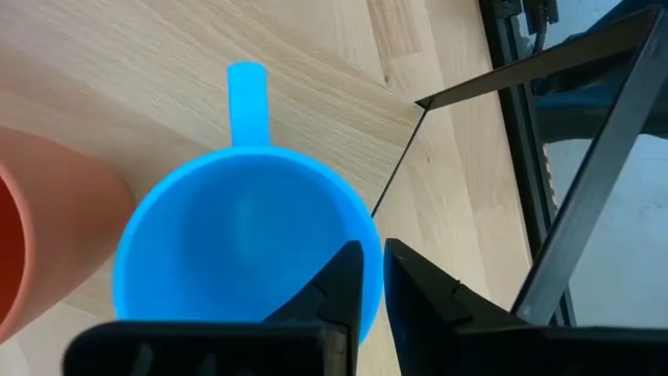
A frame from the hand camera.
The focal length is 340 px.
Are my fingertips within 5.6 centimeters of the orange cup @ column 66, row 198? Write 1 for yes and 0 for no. 0
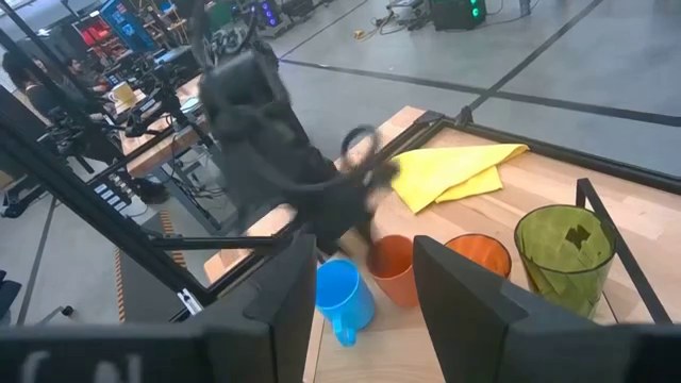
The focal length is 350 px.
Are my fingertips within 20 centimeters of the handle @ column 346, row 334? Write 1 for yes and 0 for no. 0
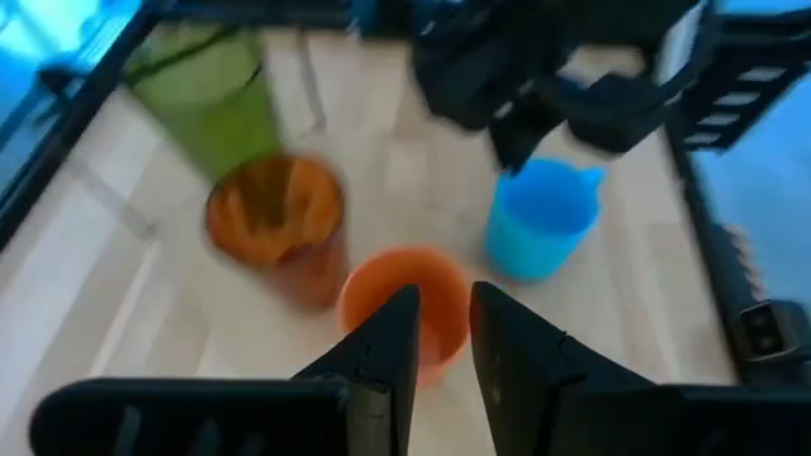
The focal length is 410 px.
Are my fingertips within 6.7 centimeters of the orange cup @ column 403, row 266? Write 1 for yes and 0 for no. 0
